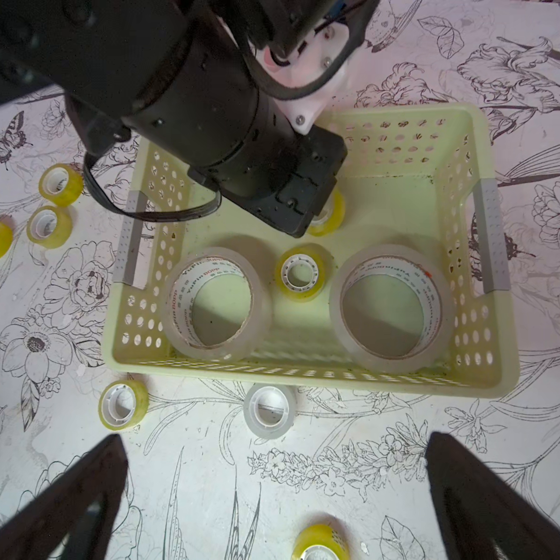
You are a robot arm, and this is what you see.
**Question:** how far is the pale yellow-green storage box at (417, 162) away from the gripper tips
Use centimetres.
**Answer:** 30.4 centimetres

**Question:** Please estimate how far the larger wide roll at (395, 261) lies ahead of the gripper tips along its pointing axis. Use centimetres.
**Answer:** 18.9 centimetres

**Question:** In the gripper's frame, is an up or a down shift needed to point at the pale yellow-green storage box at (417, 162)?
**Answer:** up

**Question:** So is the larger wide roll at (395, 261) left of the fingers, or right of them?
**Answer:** right

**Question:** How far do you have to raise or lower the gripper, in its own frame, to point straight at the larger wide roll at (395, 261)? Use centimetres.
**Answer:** 2.5 centimetres down

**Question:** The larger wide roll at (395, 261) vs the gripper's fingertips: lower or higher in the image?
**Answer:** higher

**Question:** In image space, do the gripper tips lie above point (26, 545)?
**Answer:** yes

